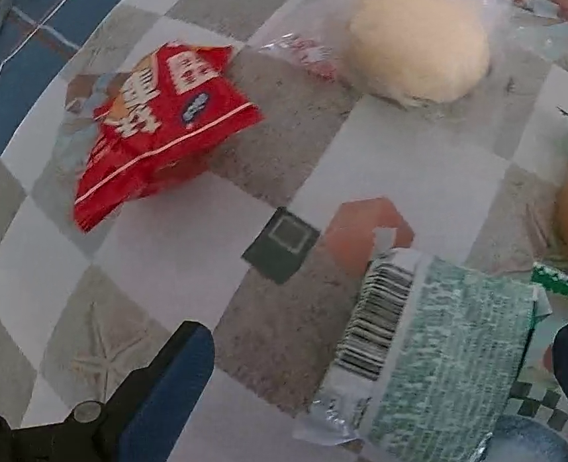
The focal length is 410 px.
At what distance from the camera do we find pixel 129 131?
0.131m

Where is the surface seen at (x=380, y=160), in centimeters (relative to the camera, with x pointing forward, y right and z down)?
(15.0, 3.6, -2.7)

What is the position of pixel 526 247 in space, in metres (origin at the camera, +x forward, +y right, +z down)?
(0.128, 0.086, 0.007)

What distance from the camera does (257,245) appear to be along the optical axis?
152 millimetres

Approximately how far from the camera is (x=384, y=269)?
114mm

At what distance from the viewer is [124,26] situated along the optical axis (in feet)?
0.699

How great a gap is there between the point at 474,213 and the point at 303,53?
9.3 cm

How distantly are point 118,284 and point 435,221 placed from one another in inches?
5.09

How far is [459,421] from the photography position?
9.5 centimetres

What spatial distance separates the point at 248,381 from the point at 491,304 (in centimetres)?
8.6

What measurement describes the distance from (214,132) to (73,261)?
97mm

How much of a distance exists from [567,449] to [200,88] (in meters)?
0.181

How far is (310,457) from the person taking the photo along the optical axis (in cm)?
12.6

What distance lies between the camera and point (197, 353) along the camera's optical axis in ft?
0.335

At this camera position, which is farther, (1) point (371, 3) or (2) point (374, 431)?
(1) point (371, 3)

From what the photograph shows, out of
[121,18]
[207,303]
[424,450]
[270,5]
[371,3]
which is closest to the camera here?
[424,450]

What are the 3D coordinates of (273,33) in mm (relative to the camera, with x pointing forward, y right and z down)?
(182, -9, -95)

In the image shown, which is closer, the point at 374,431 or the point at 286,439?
the point at 374,431

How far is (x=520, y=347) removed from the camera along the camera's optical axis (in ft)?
0.322

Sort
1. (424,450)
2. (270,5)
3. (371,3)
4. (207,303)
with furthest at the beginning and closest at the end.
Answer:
(270,5), (207,303), (371,3), (424,450)

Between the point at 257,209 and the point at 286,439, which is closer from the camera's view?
the point at 286,439

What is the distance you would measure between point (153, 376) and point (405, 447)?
0.069 metres

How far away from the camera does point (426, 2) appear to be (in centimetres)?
12.2
